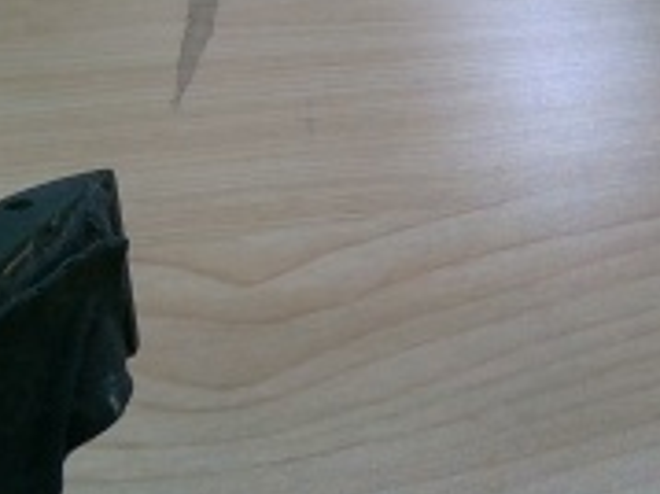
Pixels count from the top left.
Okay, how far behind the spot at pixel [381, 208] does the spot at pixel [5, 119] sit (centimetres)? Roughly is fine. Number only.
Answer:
4
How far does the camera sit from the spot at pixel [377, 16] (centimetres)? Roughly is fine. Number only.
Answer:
24
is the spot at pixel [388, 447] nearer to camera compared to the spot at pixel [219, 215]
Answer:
yes
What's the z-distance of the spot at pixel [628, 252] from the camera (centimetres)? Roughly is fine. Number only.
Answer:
16
